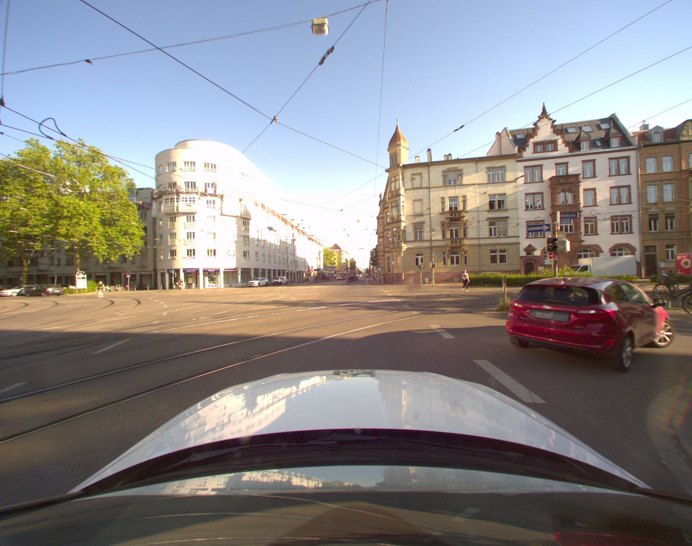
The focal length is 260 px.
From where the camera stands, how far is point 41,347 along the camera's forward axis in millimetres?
6119

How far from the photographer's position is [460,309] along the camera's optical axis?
10480mm

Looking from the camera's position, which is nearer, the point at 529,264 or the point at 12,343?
the point at 12,343

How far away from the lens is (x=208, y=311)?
11960 millimetres

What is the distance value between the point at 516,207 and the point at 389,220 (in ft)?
61.9

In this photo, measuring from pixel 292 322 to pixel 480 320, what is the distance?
5.99 metres

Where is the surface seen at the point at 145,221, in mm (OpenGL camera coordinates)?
(-39538, 9457, -49937)

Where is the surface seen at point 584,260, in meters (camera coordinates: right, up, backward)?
(28.52, 1.30, -31.56)

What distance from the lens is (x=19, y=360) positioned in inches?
199

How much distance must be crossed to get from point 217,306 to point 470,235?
1349 inches

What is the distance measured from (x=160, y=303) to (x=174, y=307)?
4.18 m

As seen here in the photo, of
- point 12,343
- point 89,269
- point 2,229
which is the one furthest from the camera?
point 89,269

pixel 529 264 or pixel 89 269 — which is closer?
pixel 529 264

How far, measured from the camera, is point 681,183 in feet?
107

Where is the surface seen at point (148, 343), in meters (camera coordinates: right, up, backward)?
(-4.79, -1.69, -6.14)

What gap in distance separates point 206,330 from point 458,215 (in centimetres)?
3611

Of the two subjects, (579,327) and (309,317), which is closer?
(579,327)

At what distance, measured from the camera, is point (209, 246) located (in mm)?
42905

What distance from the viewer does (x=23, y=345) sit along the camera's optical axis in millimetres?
6289

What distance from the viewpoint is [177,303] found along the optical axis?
55.2 ft

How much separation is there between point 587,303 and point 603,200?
1705 inches

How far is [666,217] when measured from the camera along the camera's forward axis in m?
32.9

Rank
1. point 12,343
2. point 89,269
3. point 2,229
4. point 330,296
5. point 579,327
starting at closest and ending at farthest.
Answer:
1. point 579,327
2. point 12,343
3. point 330,296
4. point 2,229
5. point 89,269
